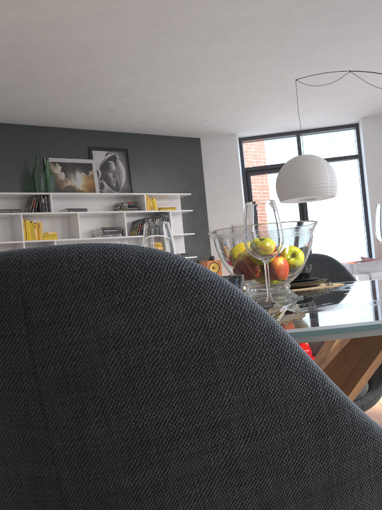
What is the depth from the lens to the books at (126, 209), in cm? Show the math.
Edge pixels: (114, 209), (138, 208)
Actual size across the line of sight ~ 34.3 cm
Size in pixels = sqrt((138 - 114)**2 + (209 - 208)**2) = 24 px
Focal length ~ 590 px
Distance = focal length * actual size / size in pixels = 590 * 34.3 / 24 = 843.2 cm
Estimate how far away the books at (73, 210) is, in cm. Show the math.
Edge pixels: (59, 210), (87, 210)
Actual size across the line of sight ~ 37.2 cm
Size in pixels = 87 - 59 = 28 px
Distance = focal length * actual size / size in pixels = 590 * 37.2 / 28 = 783.9 cm
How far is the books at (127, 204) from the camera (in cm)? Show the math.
Edge pixels: (114, 203), (138, 203)
Actual size across the line of sight ~ 33.8 cm
Size in pixels = 138 - 114 = 24 px
Distance = focal length * actual size / size in pixels = 590 * 33.8 / 24 = 830.9 cm
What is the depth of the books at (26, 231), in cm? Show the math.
Edge pixels: (25, 219), (26, 240)
Actual size across the line of sight ~ 26.3 cm
Size in pixels = sqrt((26 - 25)**2 + (240 - 219)**2) = 21 px
Distance = focal length * actual size / size in pixels = 590 * 26.3 / 21 = 738.9 cm
